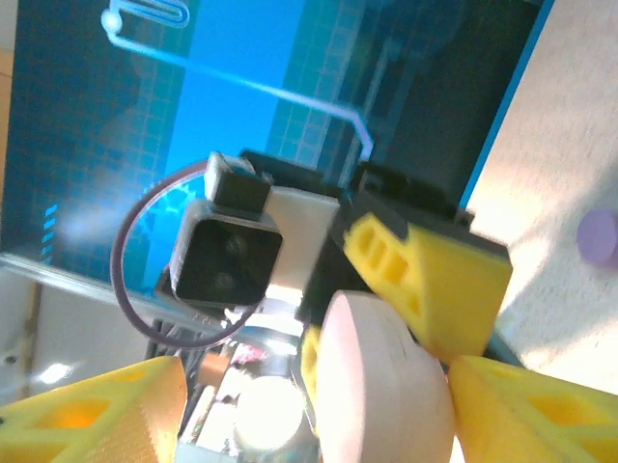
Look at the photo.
From the camera, how far is the surface at <272, 110> (centimeters)? Round it. Reply in plain English. Answer: In camera coordinates, the surface at <272, 110> has a depth of 75 centimeters.
How far apart are the surface at <25, 326> and the surface at <518, 372> in real space, point to point (centimeters)? Round it. Reply in plain English. Answer: The vector from the surface at <25, 326> to the surface at <518, 372> has a length of 368 centimeters.
Work out whether the surface at <589, 403> or the surface at <116, 125> is the more distant one. Reply in plain English. Answer: Of the surface at <589, 403> and the surface at <116, 125>, the one sitting further away is the surface at <116, 125>.
Please tell me whether the surface at <70, 127> or the surface at <25, 326> is farther from the camera. Reply in plain English. Answer: Looking at the surface at <70, 127> and the surface at <25, 326>, the one further back is the surface at <25, 326>.
The surface at <268, 250>: less than 6 centimeters from camera? True or false? Answer: false
